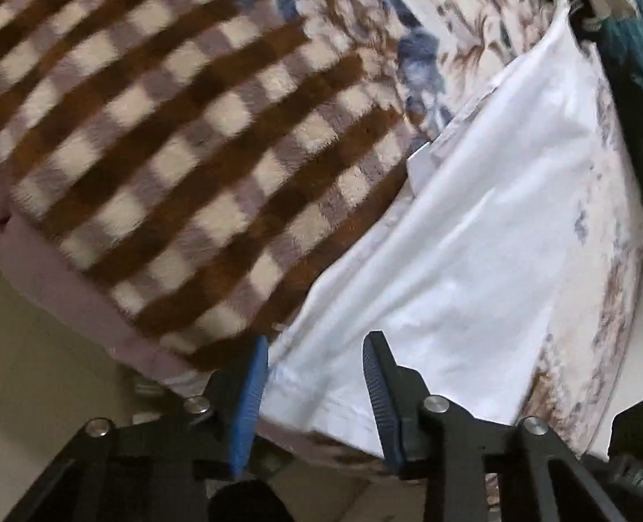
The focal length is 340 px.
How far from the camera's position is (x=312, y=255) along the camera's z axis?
179mm

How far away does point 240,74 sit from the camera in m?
0.149

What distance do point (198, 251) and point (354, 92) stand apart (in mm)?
127

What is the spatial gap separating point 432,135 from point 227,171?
0.143 m

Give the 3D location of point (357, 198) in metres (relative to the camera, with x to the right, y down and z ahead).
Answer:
(0.020, -0.035, 0.188)

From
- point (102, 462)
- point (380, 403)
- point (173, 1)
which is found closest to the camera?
point (102, 462)

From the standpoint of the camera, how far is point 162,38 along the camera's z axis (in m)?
0.127

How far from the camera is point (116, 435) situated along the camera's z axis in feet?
0.207

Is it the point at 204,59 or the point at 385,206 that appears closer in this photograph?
the point at 204,59

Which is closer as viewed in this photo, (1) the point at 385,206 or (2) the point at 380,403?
(2) the point at 380,403

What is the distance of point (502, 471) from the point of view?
0.220ft

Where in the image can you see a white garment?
[470, 230]

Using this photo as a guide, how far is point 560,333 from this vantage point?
318 millimetres

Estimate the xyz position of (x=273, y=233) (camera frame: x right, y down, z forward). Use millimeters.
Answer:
(-24, -14, 169)

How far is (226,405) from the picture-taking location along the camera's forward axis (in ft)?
0.261

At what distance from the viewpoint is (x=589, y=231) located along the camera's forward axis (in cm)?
34.8

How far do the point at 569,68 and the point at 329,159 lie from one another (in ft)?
1.285

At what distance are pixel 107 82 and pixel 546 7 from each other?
0.612 meters
